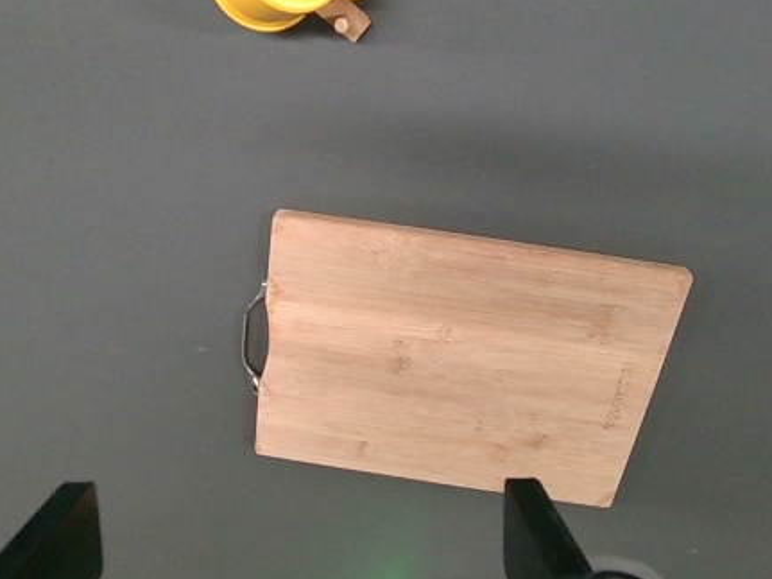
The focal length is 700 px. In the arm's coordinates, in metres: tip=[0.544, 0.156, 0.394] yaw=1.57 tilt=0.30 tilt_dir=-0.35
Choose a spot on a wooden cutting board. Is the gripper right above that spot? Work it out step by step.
Wooden cutting board: pixel (459, 361)
Going straight down, the gripper lands at: (387, 154)
Offset right in the picture: about 0.062 m
Offset up in the picture: about -0.174 m
Picture right, in the arm's axes = (cos(yaw), sin(yaw)) = (cos(1.57), sin(1.57)) = (0.001, 1.000)
Picture up, in the arm's axes = (-sin(yaw), cos(yaw)) = (-1.000, 0.001)
Move = offset right * picture right + offset up * picture up = 0.062 * (0.001, 1.000) + (-0.174) * (-1.000, 0.001) = (0.174, 0.062) m
New position = tip + move = (0.544, 0.156) + (0.174, 0.062) = (0.718, 0.218) m
Distance to move = sqrt(0.174^2 + 0.062^2) = 0.185 m
Lined up (within 0.02 m)? 0.185 >= 0.02, so no
